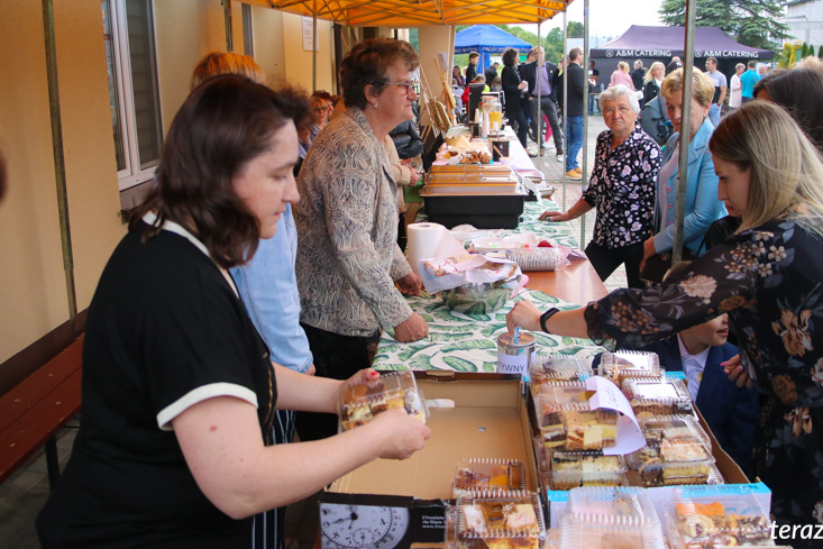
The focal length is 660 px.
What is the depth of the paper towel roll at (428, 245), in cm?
281.8
